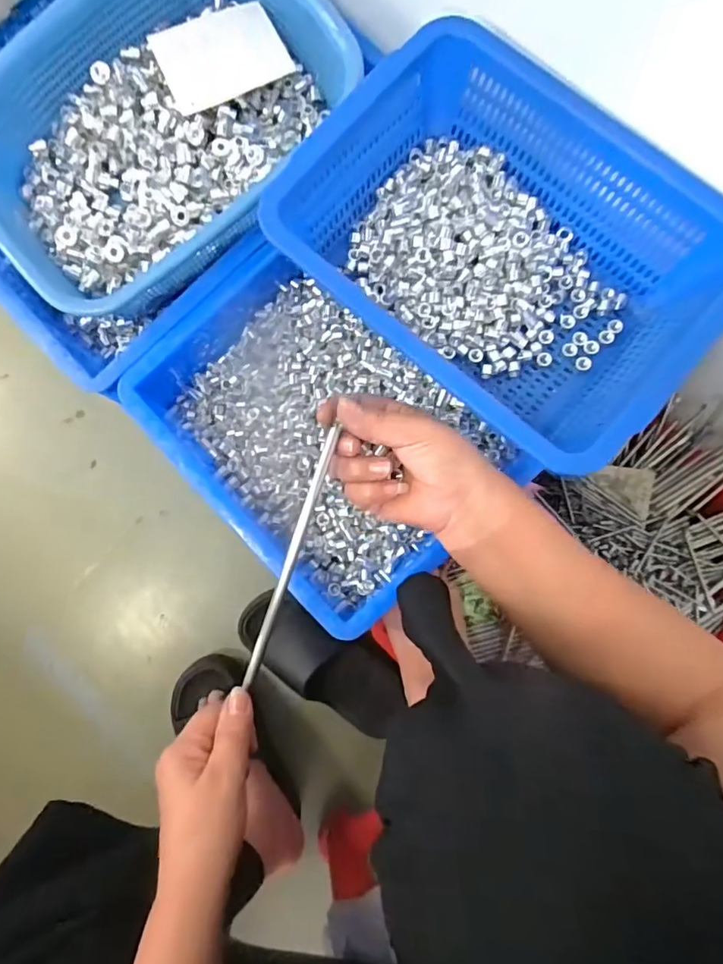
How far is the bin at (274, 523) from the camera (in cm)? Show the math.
Endpoints: (193, 306), (430, 570)
True size: about 32.6 cm
Size in the image = sqrt((430 - 193)^2 + (570 - 306)^2) = 355 px
Focal length: about 520 px
Distance from the camera = focal length * true size / size in the image = 520 * 32.6 / 355 = 47.8 cm
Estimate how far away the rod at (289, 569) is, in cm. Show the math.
Endpoints: (337, 425), (244, 690)
True size: about 19.7 cm
Size in the image = sqrt((337 - 244)^2 + (690 - 425)^2) = 281 px
Distance from the camera = focal length * true size / size in the image = 520 * 19.7 / 281 = 36.5 cm
